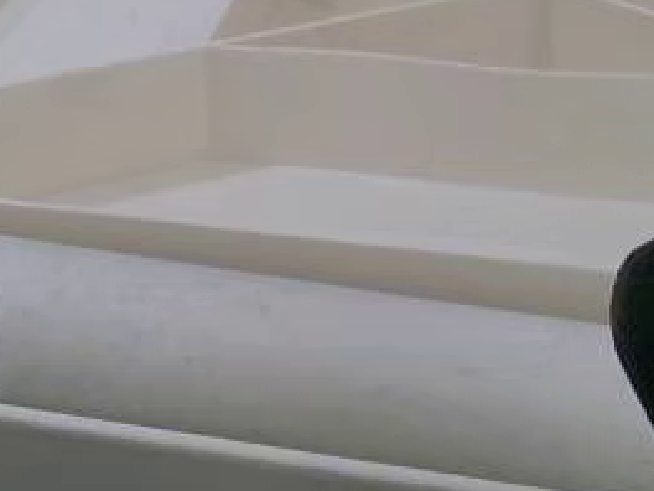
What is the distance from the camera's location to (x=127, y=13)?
29.0 centimetres

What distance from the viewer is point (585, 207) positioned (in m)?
0.226

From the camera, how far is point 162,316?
6.23 inches

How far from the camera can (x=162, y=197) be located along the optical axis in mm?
221

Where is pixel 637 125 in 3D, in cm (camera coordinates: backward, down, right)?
(-22.2, -2.6, 6.7)

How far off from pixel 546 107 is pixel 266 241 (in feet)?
0.260

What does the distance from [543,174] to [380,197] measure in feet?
0.120

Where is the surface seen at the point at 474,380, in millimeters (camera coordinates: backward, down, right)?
(-154, 20, 22)

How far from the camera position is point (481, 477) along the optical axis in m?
0.145

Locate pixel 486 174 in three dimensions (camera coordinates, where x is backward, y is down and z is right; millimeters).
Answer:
(-230, -16, 36)

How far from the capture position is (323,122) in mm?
228

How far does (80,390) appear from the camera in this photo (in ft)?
0.482

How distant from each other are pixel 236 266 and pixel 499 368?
0.049 m

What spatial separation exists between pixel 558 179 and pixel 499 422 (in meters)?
0.092

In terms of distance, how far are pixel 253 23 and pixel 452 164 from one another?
80 mm

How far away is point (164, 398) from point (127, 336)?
1.3 centimetres

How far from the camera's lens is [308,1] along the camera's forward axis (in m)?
0.295

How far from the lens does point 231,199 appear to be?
0.222 metres
